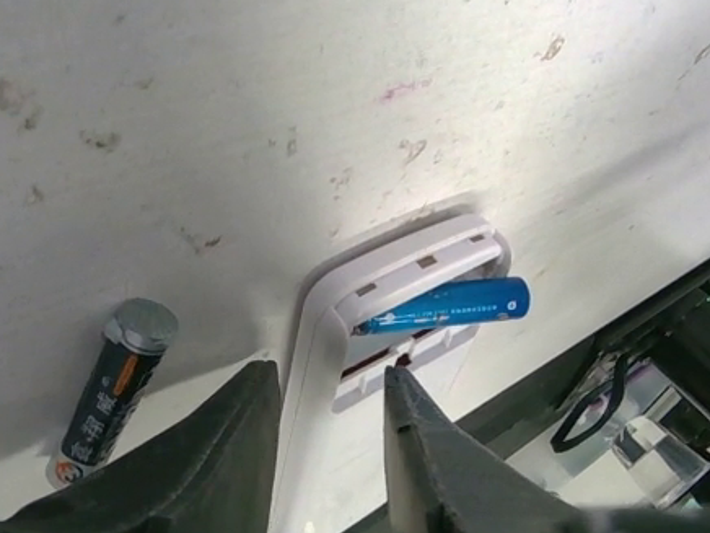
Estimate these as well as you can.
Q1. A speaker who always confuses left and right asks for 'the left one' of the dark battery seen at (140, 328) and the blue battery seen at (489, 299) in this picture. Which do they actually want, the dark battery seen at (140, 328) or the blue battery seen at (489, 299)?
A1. the blue battery

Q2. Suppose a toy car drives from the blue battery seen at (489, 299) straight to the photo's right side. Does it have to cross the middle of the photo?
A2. no

